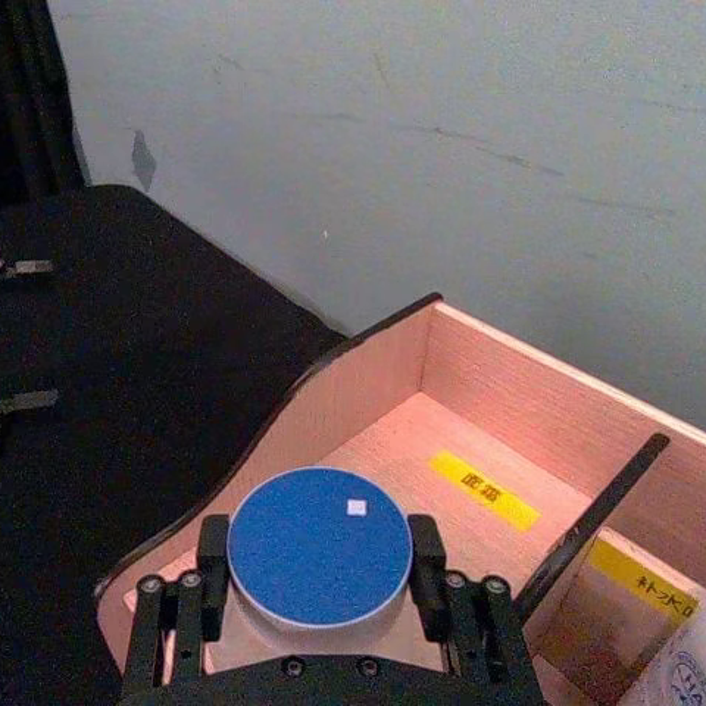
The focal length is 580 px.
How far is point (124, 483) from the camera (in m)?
0.367
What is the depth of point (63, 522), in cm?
34.3
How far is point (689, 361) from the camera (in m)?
0.270
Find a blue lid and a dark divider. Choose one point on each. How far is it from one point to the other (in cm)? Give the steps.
Blue lid: pixel (321, 549), depth ≈ 14.3 cm
Dark divider: pixel (617, 491), depth ≈ 18.7 cm
Gap across the image ≈ 9.9 cm
Depth gap = 18.7 - 14.3 = 4.4 cm
Total distance = √(gap across the image² + depth gap²) = √(9.9² + 4.4²) = 10.8 cm
